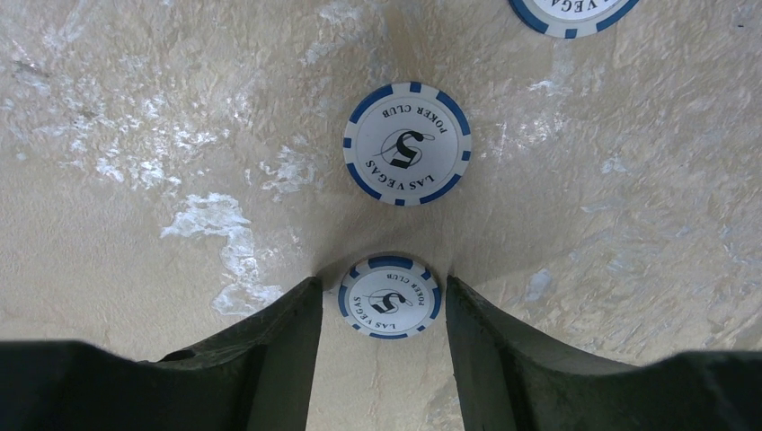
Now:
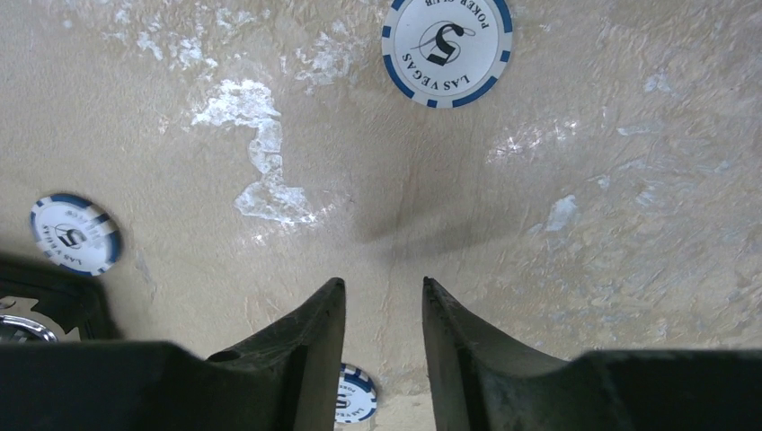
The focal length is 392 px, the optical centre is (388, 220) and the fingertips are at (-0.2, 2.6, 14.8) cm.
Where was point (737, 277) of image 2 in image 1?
[710, 324]
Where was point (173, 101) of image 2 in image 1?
[139, 218]
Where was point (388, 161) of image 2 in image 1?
[363, 254]
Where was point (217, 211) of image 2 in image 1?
[194, 313]
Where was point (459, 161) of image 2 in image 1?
[433, 248]
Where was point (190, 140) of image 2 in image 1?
[160, 252]
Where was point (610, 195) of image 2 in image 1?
[582, 265]
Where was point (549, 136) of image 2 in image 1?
[517, 219]
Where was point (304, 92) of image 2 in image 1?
[271, 200]
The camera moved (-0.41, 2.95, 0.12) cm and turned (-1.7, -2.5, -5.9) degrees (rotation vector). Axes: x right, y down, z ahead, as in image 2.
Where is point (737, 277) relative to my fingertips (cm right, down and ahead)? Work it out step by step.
In image 1: (710, 324)
Lens distortion: small
With the camera's turn undone = (710, 324) rotated by (1.7, 2.5, 5.9) degrees = (724, 350)
Shift in y = 350 - 277 = 73 px
Pixels from centre = 350 - 220 = 130 px
Depth = (focal length * move down - pixels from centre * move ahead) / shift = (392 * 2.95 - 130 * 0.12) / 73 = (1156.4 - 15.6) / 73 = 1140.8 / 73 = 15.6 cm
Right of the camera: about 14.1 cm
Down from the camera: about 2.3 cm
From the fingertips = (right, down, depth) - fingertips = (14.1, 2.3, 15.6) - (-0.2, 2.6, 14.8) = (14.3, -0.3, 0.8) cm
Would the fingertips close on that exact spot? no
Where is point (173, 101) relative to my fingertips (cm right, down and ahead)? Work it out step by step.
In image 1: (139, 218)
Lens distortion: small
With the camera's turn undone = (139, 218) rotated by (1.7, 2.5, 5.9) degrees = (164, 182)
Shift in y = 182 - 101 = 81 px
Pixels from centre = 182 - 220 = -38 px
Depth = (focal length * move down - pixels from centre * move ahead) / shift = (392 * 2.95 - (-38) * 0.12) / 81 = (1156.4 - (-4.56)) / 81 = 1160.96 / 81 = 14.3 cm
Right of the camera = (x - centre x) * depth / focal length = (173 - 388) * 14.3 / 392 = -7.8 cm
Down from the camera = (y - centre y) * depth / focal length = (101 - 220) * 14.3 / 392 = -4.3 cm
From the fingertips = (right, down, depth) - fingertips = (-7.8, -4.3, 14.3) - (-0.2, 2.6, 14.8) = (-7.6, -6.9, -0.5) cm
Would the fingertips close on that exact spot? no
